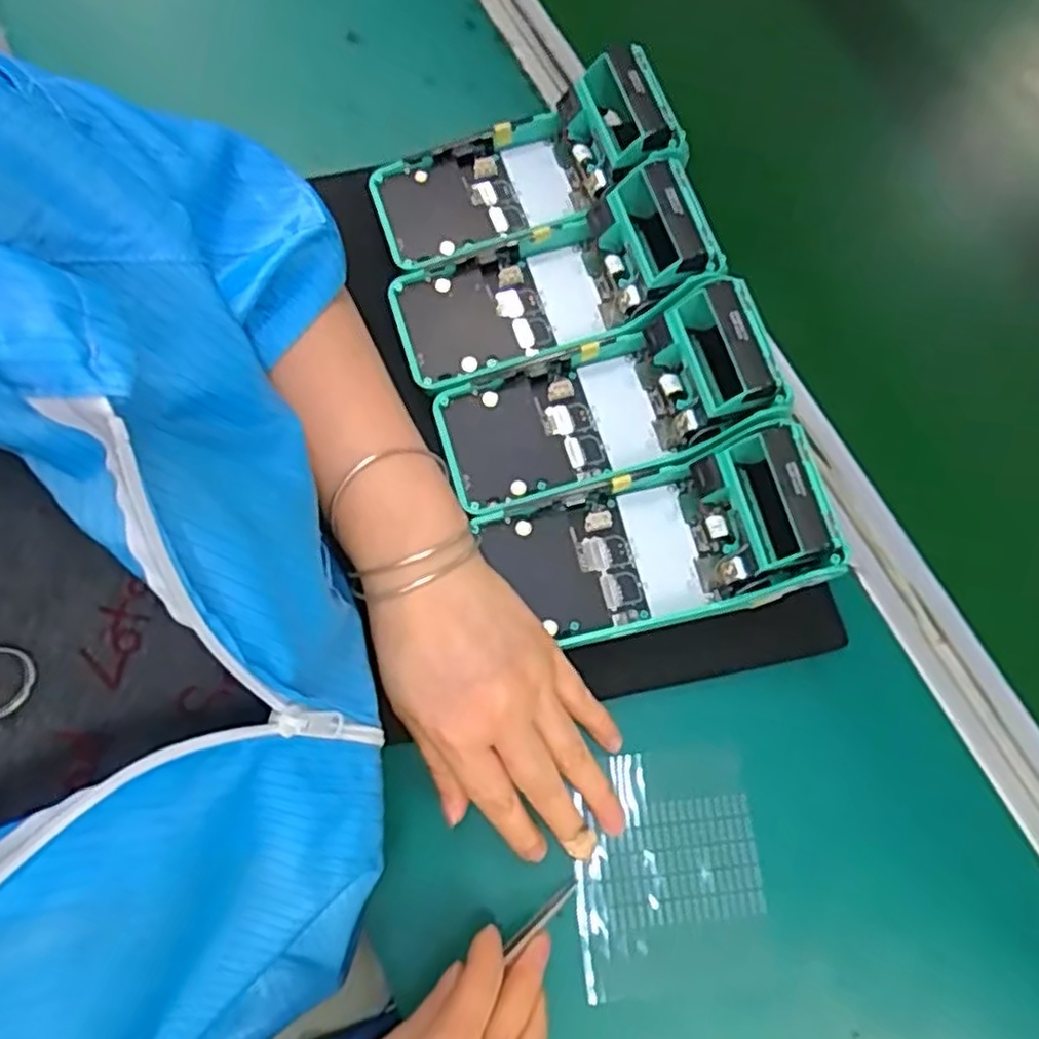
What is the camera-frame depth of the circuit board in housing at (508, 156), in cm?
44.3
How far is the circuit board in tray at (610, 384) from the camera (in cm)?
41.3
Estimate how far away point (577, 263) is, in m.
0.407
